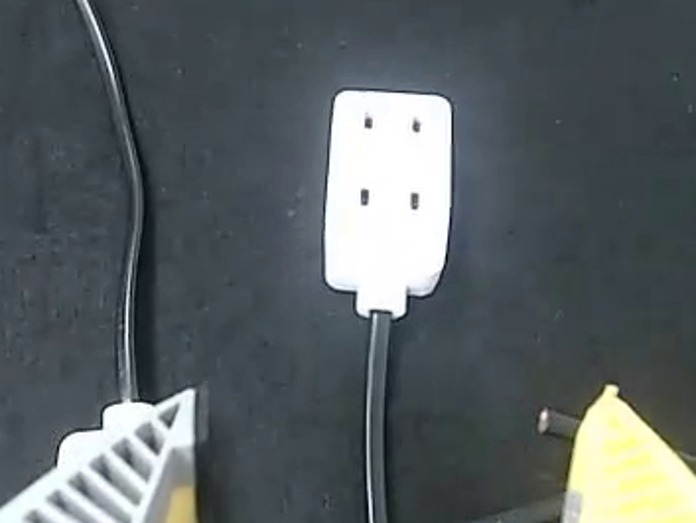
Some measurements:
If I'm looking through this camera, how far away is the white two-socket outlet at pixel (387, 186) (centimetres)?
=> ~21.0 centimetres
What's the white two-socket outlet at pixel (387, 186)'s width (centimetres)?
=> ~2.9 centimetres
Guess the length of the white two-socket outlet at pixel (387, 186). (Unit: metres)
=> ~0.053 metres
